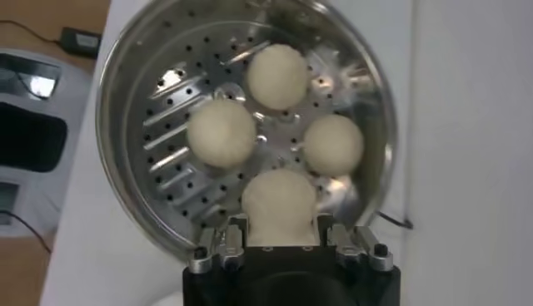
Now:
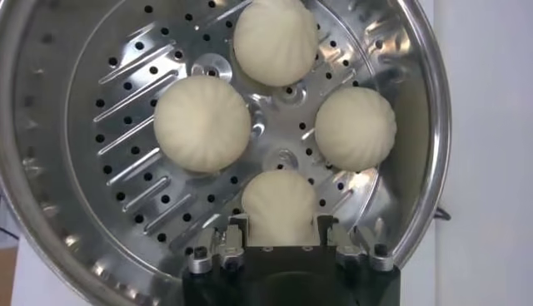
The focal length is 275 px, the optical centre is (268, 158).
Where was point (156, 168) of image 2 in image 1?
[184, 162]
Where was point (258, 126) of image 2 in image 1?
[261, 137]
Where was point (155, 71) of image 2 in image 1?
[190, 92]
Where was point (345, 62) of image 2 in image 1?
[329, 95]
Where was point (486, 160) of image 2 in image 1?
[445, 182]
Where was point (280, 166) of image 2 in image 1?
[274, 167]
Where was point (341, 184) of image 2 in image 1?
[320, 186]
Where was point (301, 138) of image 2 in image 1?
[292, 149]
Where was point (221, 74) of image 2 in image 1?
[237, 98]
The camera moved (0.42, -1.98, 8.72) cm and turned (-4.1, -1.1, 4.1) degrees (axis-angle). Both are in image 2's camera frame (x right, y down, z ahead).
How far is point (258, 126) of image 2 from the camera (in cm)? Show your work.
Match in image 1: (261, 137)
Lens distortion: small
Without the rotation = (261, 137) rotated by (4.1, 1.1, -4.1) degrees = (264, 117)
Parallax in y = 117 - 126 = -9 px, too small to triangulate
Depth by eye ~ 24.1 cm
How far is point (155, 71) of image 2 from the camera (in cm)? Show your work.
Match in image 1: (190, 92)
Lens distortion: small
Without the rotation = (190, 92) rotated by (4.1, 1.1, -4.1) degrees = (189, 77)
Parallax in x = 189 - 155 = 34 px
Pixels from centre = 189 - 268 = -79 px
Depth = (focal length * move right - pixels from centre * move ahead) / parallax = (275 * 0.42 - (-79) * 8.72) / 34 = (115.5 - (-688.88)) / 34 = 804.38 / 34 = 23.7 cm
